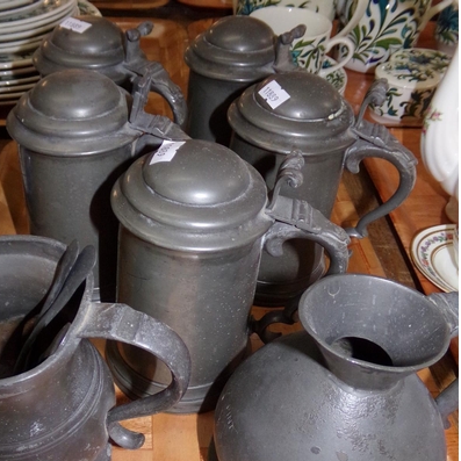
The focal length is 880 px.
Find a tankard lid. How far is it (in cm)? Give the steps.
Location: (193, 197)
Edge pixels: (113, 191), (265, 204)
Size in the image = √((265 − 113)² + (204 − 191)²) = 153 px
Real size ≈ 9.2 cm
Distance = focal length × real size ÷ size in the image = 880 × 9.2 ÷ 153 = 52.9 cm
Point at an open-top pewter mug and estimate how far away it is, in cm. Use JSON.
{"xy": [27, 408], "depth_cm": 49.3}
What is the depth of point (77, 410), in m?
0.518
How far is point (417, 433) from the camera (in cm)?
49.0
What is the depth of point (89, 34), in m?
0.675
